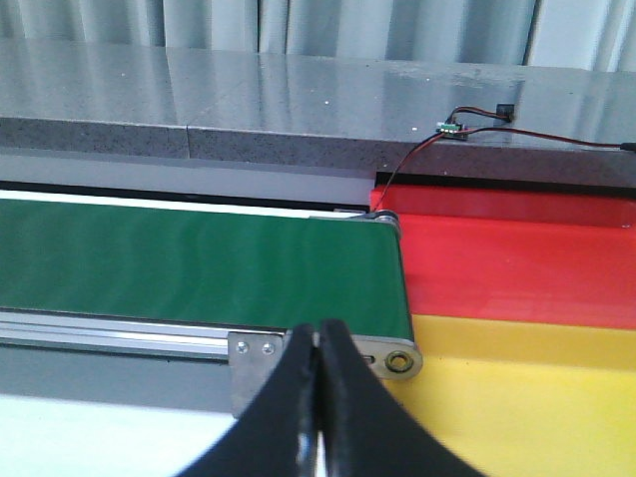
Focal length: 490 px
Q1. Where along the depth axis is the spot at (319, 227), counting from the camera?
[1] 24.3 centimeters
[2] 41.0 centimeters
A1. 2

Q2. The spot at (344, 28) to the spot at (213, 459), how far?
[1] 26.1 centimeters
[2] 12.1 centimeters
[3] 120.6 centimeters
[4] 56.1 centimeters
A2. 3

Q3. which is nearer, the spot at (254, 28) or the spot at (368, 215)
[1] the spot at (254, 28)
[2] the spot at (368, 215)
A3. 2

